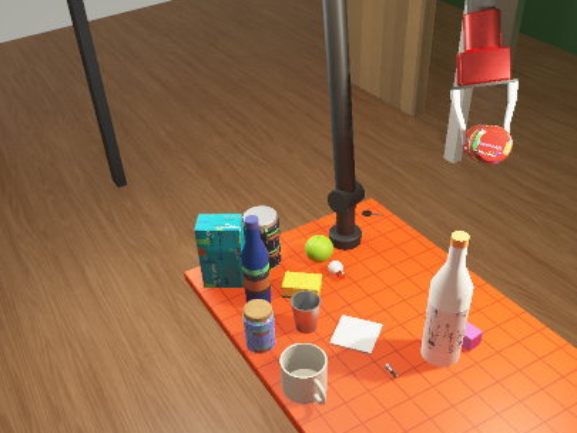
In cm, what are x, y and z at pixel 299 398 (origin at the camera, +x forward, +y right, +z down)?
(118.3, 2.2, 35.3)

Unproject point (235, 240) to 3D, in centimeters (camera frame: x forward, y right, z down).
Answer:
(139.8, -12.0, 5.5)

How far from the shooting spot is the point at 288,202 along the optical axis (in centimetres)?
296.2

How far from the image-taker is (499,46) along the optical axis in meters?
1.187

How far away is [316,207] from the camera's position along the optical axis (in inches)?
115.04

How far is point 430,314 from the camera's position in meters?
1.207

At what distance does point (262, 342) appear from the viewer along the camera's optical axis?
50.39 inches

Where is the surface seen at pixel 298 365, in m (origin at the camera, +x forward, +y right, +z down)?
(1.253, 0.020, 0.305)

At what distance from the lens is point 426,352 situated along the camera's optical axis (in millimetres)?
1264

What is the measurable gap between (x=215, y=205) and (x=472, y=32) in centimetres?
193.2

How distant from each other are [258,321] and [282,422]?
0.822 meters

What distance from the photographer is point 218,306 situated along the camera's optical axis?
1.429 meters

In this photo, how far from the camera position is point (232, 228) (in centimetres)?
138.7

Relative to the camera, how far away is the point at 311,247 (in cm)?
151.6
